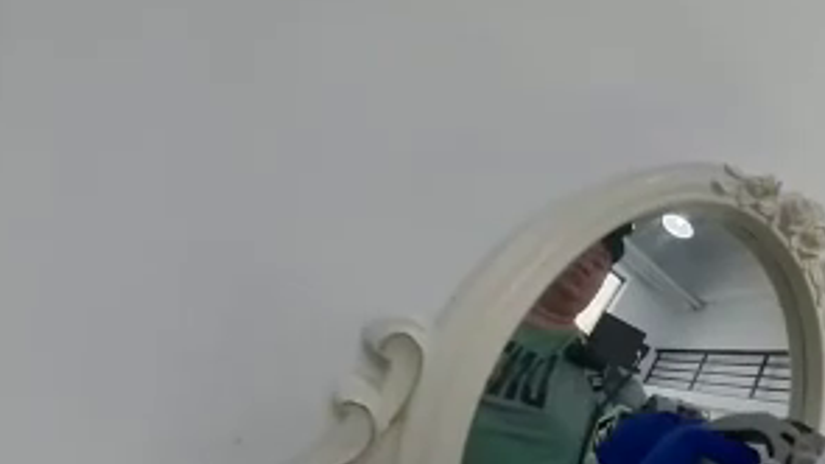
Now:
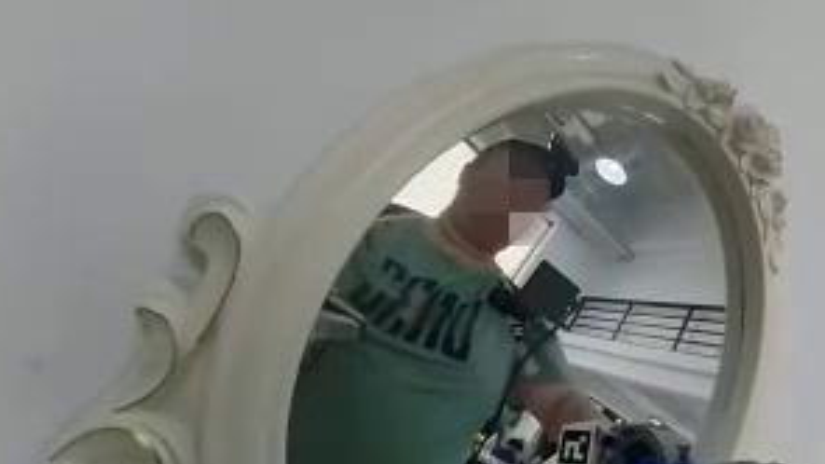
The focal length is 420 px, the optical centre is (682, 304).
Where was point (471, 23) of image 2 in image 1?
[565, 164]
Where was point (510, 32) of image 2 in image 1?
[595, 166]
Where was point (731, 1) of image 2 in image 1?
[769, 94]
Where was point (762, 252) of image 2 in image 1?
[817, 316]
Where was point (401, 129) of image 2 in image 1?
[528, 260]
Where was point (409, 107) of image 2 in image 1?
[532, 242]
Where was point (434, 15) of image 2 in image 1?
[537, 162]
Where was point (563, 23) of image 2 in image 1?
[634, 150]
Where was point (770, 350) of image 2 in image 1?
out of view
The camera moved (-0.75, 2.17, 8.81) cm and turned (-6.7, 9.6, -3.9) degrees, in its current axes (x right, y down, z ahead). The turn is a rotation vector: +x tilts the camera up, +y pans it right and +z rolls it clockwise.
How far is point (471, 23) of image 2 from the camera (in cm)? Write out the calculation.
Match in image 1: (565, 164)
Lens distortion: too large to triangulate
Estimated depth ≈ 26.7 cm
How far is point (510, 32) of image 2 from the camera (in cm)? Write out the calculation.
Match in image 1: (595, 166)
Lens distortion: too large to triangulate
Estimated depth ≈ 29.2 cm
